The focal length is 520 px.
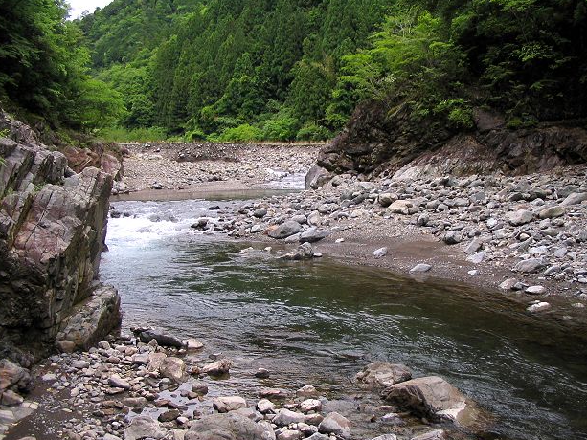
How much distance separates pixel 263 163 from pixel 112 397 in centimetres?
4426

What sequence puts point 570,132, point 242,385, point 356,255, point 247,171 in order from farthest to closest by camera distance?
1. point 247,171
2. point 570,132
3. point 356,255
4. point 242,385

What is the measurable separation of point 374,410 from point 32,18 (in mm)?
23938

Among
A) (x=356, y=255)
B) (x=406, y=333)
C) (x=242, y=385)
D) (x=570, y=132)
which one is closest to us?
(x=242, y=385)

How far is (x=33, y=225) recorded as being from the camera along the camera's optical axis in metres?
7.39

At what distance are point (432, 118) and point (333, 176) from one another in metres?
6.58

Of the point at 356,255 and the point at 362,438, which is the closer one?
the point at 362,438

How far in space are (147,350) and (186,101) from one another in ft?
249

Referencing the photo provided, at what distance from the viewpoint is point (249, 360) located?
7.75 meters

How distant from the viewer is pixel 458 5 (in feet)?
74.3

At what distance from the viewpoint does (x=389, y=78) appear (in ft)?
86.6

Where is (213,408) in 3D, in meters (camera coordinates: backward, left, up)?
(-6.13, 0.95, -2.24)

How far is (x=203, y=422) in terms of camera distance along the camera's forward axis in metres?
5.42

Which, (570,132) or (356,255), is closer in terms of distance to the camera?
(356,255)

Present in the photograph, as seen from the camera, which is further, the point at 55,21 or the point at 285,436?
the point at 55,21

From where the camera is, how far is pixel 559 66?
1974cm

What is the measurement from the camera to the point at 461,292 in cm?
1104

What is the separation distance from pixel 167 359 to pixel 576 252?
922cm

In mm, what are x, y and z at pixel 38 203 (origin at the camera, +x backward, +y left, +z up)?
(-7776, 3832, 252)

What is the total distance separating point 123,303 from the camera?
10.5 m

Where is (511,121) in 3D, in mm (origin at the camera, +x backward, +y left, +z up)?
(-20335, -8611, 3871)

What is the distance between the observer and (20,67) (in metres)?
23.6

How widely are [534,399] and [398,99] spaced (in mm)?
21596
